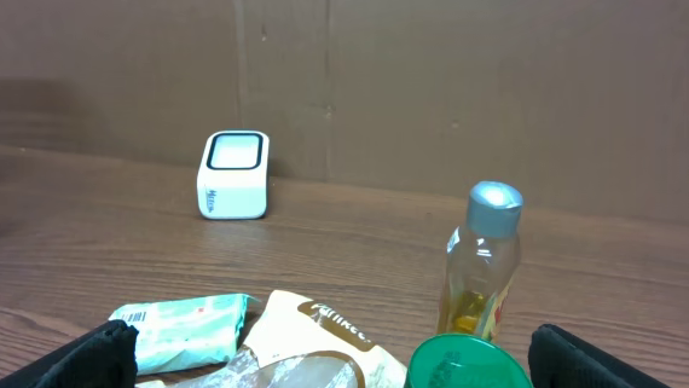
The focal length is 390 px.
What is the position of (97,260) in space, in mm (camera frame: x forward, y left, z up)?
(430, 274, -74)

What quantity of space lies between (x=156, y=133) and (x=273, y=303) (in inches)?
20.37

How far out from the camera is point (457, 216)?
552 millimetres

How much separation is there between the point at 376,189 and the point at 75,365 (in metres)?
0.57

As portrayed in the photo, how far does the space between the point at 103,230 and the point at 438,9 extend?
1.688ft

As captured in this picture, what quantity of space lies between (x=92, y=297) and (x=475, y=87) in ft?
1.69

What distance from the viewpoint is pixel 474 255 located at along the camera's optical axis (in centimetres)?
23.8

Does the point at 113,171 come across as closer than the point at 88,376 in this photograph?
No

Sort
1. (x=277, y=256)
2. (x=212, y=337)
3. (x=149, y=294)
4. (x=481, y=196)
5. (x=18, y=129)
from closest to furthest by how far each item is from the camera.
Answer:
(x=481, y=196)
(x=212, y=337)
(x=149, y=294)
(x=277, y=256)
(x=18, y=129)

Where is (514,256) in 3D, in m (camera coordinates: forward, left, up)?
(0.238, -0.103, -0.038)

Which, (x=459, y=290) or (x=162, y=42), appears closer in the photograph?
(x=459, y=290)

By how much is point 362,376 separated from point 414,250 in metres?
0.24

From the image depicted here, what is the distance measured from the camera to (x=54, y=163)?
69.3 cm

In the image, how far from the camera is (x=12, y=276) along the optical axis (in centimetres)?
40.1

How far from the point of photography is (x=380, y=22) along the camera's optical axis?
0.54m

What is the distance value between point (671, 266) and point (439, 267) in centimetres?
27.5

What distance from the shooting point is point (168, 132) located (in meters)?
0.69

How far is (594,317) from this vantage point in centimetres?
37.0

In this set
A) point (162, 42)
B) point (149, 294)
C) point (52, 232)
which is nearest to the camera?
point (149, 294)

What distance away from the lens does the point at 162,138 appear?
699 mm

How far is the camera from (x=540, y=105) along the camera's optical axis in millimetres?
526

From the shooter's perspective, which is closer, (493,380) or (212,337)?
(493,380)

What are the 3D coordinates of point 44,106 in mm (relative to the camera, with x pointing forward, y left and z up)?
(739, 573, 166)
